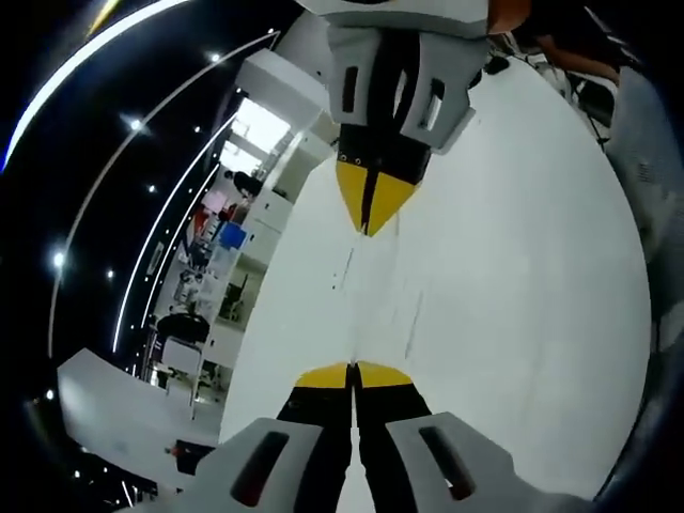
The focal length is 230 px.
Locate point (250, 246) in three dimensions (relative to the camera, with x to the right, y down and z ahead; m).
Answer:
(-1.036, -0.118, 2.275)

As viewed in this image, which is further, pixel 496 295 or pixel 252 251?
pixel 252 251

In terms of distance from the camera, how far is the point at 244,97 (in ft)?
12.801

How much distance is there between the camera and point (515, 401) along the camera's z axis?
6.37 inches

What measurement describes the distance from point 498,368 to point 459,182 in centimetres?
33.0

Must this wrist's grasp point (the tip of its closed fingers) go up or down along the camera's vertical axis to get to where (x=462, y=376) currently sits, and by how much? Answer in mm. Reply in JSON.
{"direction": "down", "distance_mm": 102}

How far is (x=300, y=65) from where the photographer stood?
3.574m

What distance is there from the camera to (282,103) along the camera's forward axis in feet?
12.420

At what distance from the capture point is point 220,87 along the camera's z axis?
3316mm

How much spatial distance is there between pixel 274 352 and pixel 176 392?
6.554 ft

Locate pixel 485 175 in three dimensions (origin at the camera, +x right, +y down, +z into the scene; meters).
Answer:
(0.249, -0.147, 0.334)

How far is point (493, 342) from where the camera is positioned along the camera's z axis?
0.223m

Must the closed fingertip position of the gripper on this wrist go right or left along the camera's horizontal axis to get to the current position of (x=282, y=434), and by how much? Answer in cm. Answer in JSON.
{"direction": "left", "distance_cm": 1.7}

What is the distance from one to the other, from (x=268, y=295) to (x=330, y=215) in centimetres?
41.6

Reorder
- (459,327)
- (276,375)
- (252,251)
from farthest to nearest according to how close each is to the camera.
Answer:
(252,251) > (276,375) > (459,327)

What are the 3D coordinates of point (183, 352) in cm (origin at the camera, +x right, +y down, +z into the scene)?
(-158.8, 91.7, 162.3)

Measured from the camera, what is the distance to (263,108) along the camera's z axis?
404.2 centimetres

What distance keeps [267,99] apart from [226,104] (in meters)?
1.237

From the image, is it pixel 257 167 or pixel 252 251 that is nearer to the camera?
pixel 252 251

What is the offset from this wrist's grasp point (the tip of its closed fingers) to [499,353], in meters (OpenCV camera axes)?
(0.186, 0.065, 0.086)

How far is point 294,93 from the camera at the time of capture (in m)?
3.506

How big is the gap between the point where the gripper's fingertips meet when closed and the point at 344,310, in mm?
356

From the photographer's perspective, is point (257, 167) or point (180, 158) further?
point (257, 167)

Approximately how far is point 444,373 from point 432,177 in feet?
1.257

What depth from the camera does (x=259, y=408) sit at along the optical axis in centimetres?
55.7

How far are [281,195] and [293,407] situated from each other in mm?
3173

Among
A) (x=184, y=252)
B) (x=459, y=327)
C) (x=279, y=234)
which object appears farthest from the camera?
(x=184, y=252)
